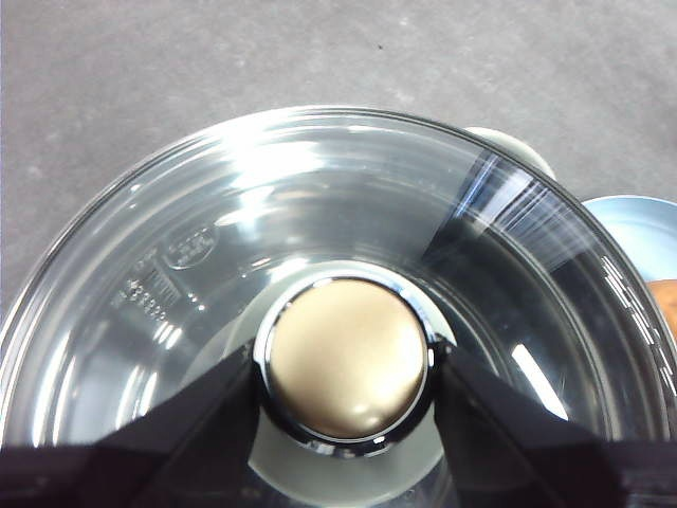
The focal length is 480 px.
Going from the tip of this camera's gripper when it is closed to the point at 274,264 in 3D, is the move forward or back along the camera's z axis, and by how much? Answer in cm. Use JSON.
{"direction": "forward", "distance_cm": 6.7}

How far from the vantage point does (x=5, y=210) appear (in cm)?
34.4

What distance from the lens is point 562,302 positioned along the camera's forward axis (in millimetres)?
180

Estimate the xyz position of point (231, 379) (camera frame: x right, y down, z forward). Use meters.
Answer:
(-0.025, 0.027, 0.103)

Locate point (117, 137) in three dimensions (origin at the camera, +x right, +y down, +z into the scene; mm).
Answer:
(-176, -91, 372)

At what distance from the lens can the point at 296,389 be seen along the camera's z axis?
0.105 meters

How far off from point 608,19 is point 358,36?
24.5cm

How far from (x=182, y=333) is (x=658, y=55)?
488 mm

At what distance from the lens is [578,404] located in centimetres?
18.0

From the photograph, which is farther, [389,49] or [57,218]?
[389,49]

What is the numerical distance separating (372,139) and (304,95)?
0.233m

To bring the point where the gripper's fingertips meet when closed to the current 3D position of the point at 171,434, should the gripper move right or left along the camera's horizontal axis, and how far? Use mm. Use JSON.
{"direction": "left", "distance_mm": 29}

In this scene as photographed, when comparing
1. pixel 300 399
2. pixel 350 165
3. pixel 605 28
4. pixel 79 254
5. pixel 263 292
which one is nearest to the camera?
pixel 300 399

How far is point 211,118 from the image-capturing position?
38.4 cm

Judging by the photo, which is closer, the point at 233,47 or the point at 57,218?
the point at 57,218

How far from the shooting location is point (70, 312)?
164mm

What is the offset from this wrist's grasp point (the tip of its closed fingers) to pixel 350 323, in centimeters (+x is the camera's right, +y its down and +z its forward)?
(0.1, -1.1, -2.2)

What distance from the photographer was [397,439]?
10.5 cm

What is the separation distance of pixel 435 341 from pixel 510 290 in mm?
83

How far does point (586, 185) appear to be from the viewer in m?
0.381

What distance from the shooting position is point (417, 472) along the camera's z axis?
121 mm

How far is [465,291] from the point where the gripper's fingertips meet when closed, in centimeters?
7.9

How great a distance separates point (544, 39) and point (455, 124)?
0.138 meters

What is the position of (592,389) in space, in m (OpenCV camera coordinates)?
(0.091, 0.050, 0.178)

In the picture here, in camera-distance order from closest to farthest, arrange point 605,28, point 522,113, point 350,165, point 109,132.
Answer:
point 350,165
point 109,132
point 522,113
point 605,28

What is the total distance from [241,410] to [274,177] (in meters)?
0.106

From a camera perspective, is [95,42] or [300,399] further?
[95,42]
